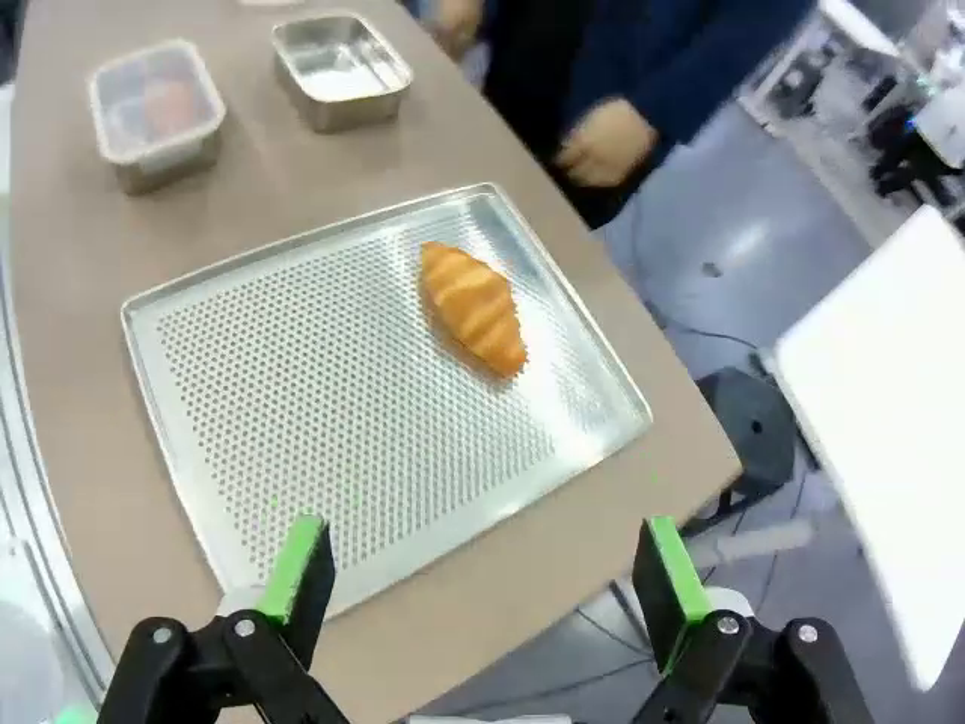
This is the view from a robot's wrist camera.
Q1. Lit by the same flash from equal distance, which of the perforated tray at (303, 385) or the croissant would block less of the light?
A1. The croissant

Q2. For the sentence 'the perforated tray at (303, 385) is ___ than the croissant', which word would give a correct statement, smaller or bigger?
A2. Bigger

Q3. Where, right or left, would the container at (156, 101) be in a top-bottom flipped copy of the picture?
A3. Left

